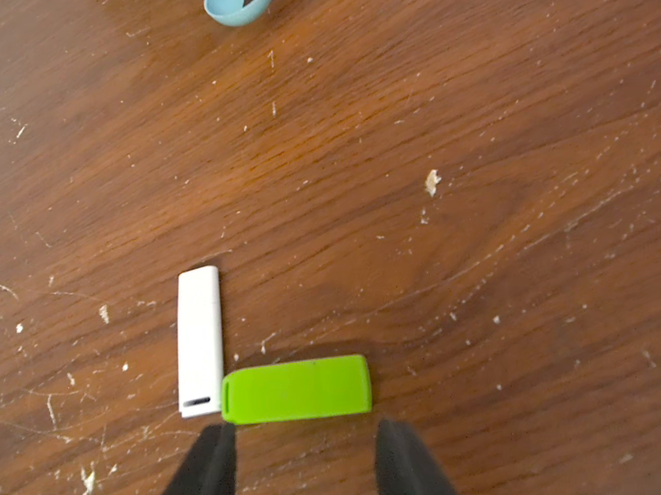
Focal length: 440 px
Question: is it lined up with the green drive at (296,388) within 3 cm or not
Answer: Nope.

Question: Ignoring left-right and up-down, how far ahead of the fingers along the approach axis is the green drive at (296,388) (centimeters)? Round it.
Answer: 6

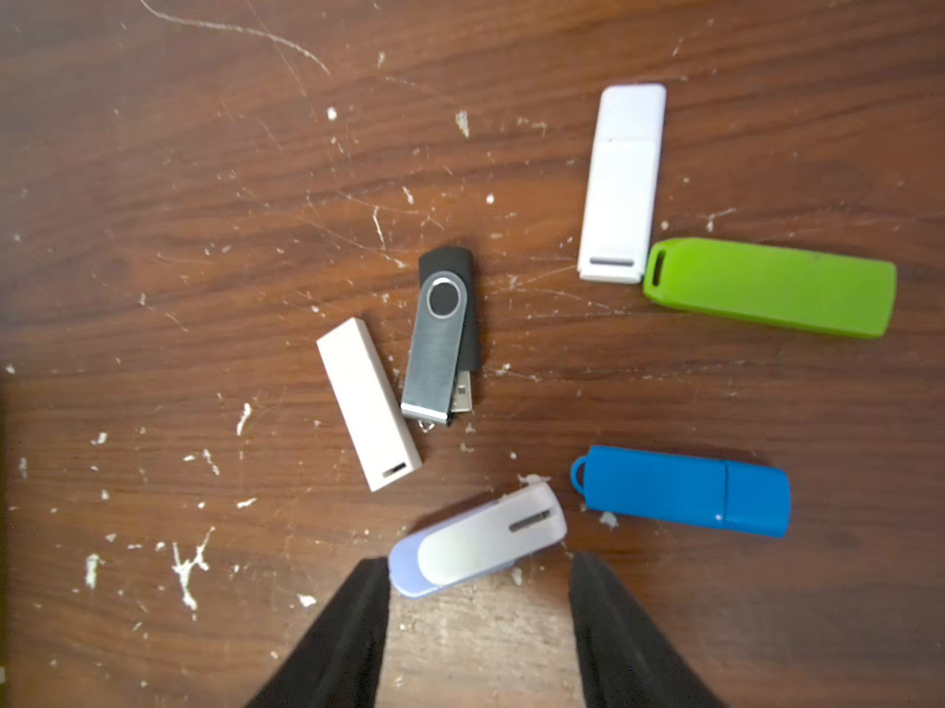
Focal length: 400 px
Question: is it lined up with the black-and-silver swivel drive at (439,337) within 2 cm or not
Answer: Nope.

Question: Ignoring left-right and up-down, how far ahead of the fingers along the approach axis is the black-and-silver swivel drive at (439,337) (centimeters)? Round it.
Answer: 6

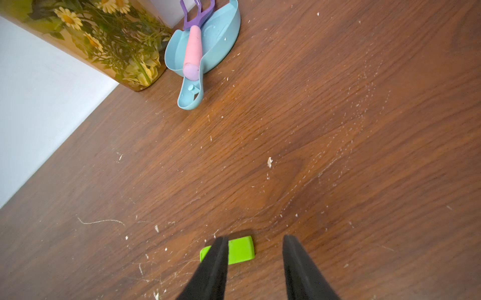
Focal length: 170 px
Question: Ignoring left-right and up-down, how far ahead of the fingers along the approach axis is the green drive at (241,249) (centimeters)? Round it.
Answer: 4

